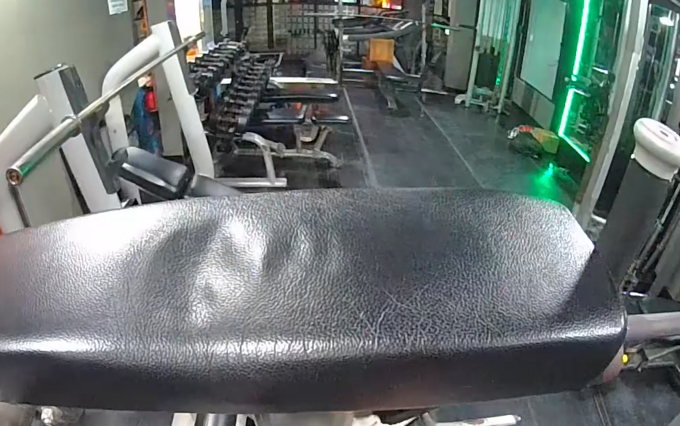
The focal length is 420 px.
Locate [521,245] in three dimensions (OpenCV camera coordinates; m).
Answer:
(0.122, 0.016, 0.261)

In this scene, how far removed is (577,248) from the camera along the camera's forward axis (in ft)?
0.866

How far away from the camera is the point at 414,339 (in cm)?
21.1

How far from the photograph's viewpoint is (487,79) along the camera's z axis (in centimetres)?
535.8

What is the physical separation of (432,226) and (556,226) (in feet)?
0.329

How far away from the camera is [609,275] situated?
0.244 metres

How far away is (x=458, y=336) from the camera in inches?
8.33

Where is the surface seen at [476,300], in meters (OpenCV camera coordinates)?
(0.079, 0.046, 0.226)

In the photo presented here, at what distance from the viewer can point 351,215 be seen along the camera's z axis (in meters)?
0.283

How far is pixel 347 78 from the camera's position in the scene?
562.7 cm

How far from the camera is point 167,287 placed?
0.235 metres

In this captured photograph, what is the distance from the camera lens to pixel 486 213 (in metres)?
0.287

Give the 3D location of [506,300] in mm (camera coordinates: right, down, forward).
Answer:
(98, 46, 227)
